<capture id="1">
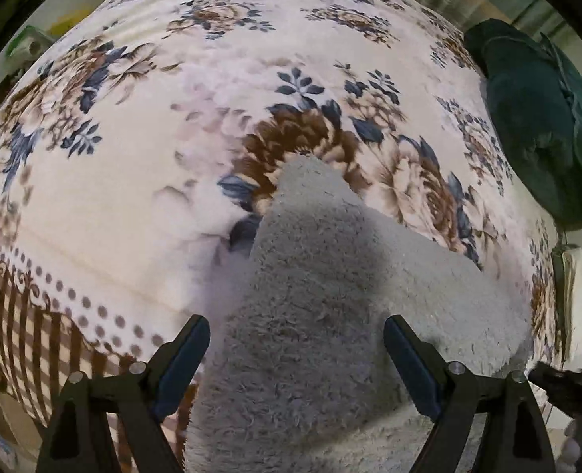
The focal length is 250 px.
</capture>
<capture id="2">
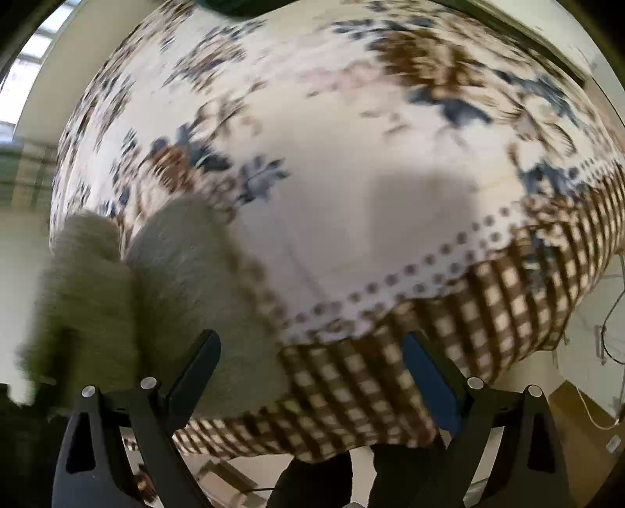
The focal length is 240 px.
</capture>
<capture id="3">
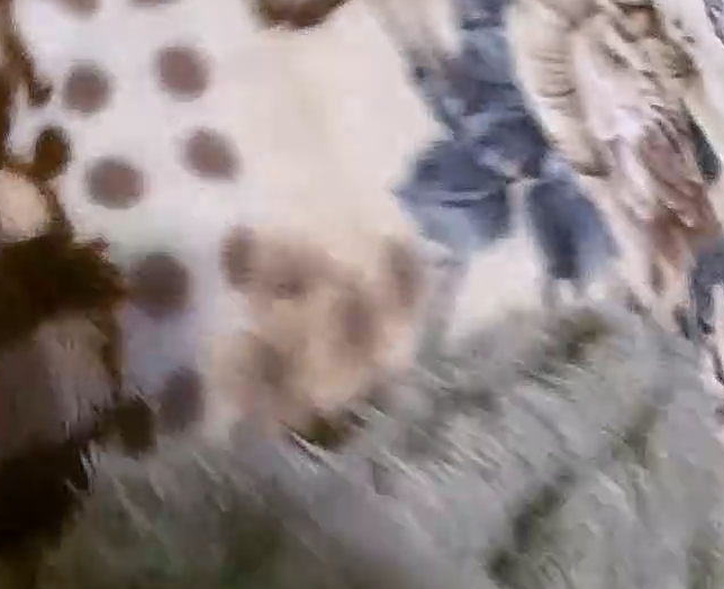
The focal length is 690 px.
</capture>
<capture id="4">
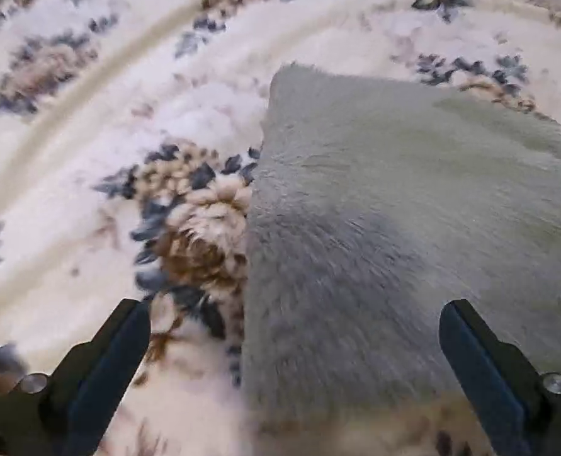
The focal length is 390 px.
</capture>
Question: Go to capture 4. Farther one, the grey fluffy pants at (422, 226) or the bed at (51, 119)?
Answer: The bed.

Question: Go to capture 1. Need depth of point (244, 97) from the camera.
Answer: Roughly 24.9cm.

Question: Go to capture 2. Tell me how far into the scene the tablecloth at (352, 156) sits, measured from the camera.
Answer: Roughly 23.9cm.

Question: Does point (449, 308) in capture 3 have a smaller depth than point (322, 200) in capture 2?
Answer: Yes.

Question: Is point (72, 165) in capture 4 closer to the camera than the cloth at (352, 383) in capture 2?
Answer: No.

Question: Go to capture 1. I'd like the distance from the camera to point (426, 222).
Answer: Roughly 26.5cm.

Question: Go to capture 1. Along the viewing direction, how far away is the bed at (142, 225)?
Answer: Roughly 18.9cm.

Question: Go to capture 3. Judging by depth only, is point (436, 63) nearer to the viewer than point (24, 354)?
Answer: No.

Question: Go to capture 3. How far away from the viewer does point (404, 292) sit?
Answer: Roughly 15.1cm.

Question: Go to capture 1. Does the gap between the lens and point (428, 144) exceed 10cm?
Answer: Yes.

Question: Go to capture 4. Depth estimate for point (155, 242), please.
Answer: Roughly 30.6cm.

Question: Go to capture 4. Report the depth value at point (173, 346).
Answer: Roughly 27.3cm.

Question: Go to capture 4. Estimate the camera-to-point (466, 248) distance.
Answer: Roughly 23.7cm.

